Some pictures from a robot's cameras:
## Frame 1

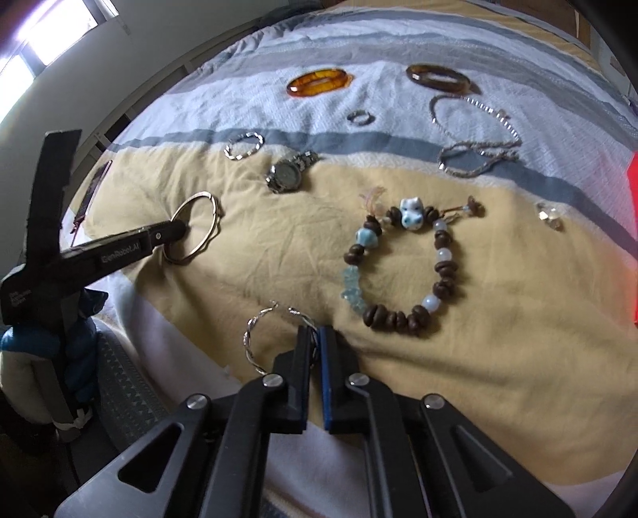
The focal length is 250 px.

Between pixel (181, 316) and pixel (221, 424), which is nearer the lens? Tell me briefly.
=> It looks like pixel (221, 424) is nearer.
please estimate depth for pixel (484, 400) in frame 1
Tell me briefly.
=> It's about 0.077 meters away.
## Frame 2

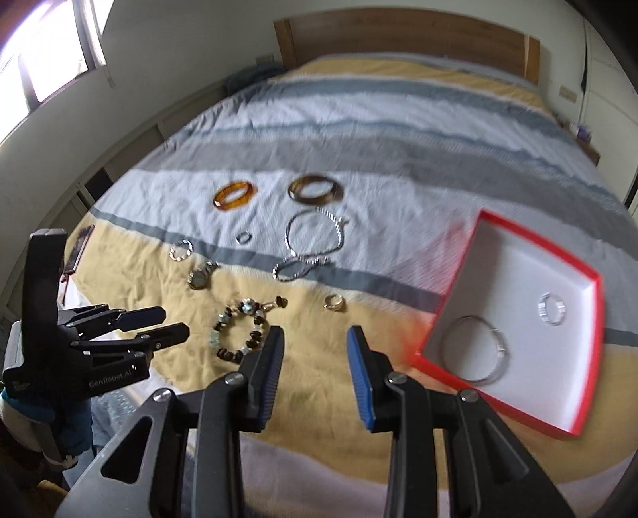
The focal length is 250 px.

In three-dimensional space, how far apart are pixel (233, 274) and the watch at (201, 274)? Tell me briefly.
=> Straight line: 0.050 meters.
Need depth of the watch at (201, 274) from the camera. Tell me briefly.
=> Somewhere near 0.301 meters.
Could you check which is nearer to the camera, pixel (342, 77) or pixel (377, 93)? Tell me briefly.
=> It's pixel (377, 93).
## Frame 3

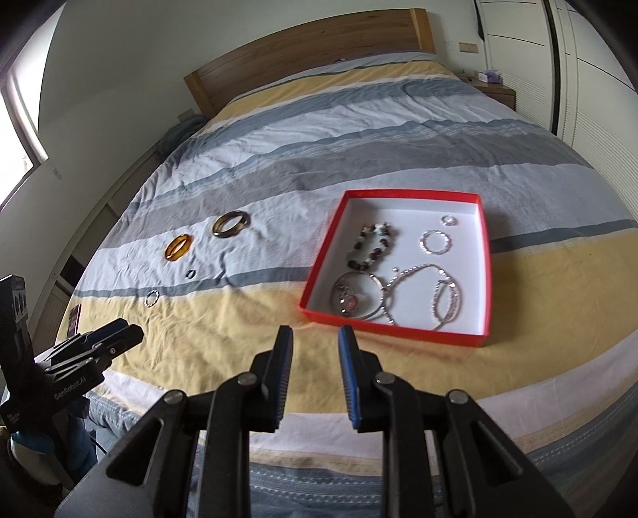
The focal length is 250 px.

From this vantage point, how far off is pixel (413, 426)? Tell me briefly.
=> Somewhere near 0.054 meters.
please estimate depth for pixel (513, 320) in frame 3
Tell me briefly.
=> That's 0.202 meters.
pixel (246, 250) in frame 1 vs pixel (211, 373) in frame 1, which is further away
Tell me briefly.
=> Pixel (246, 250) in frame 1 lies farther out.
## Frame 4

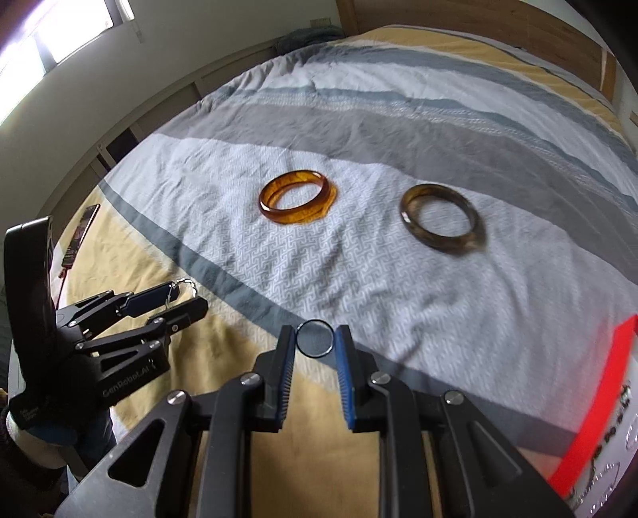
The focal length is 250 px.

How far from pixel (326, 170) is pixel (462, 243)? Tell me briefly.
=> Straight line: 0.165 meters.
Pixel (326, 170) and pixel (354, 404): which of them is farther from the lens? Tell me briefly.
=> Pixel (326, 170), by depth.
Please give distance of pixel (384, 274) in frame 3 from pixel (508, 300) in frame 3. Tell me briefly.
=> Best guess: 0.163 meters.
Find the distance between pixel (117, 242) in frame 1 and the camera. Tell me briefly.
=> About 0.107 meters.
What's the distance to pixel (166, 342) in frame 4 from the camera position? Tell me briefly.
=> Close to 0.131 meters.
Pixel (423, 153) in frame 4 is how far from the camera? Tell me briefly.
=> The depth is 0.246 meters.
